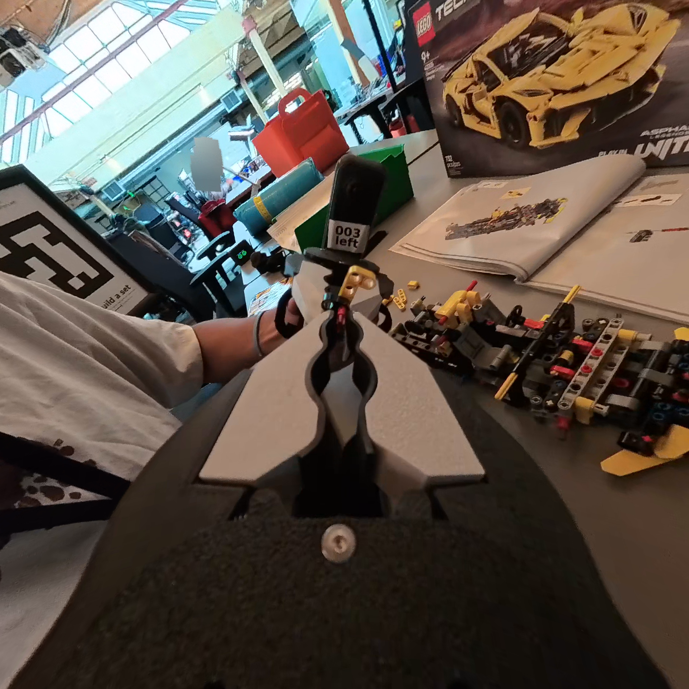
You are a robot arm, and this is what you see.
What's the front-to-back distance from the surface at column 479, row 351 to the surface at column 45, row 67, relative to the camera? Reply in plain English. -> Around 286.2 centimeters, I think.
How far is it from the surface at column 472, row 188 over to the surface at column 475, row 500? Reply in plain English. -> About 59.2 centimeters, straight-line.
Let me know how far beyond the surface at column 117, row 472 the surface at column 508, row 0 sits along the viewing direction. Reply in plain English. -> About 9.8 centimeters.
